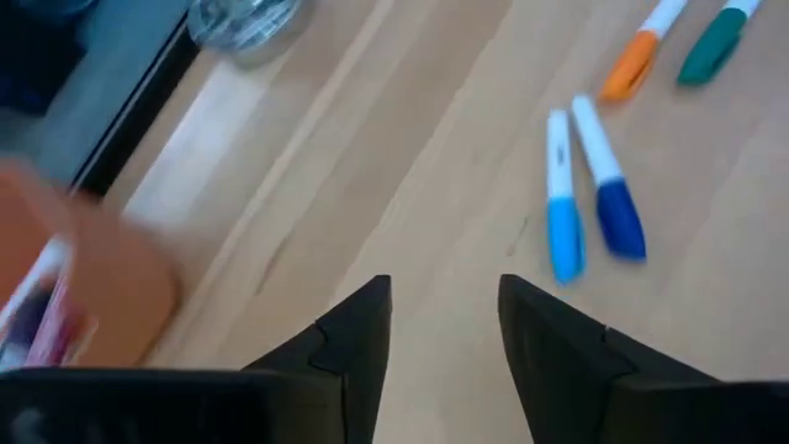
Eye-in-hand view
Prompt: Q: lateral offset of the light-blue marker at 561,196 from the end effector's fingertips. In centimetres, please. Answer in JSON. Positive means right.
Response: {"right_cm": 6.8}

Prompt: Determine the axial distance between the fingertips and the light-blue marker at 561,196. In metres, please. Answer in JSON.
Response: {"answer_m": 0.089}

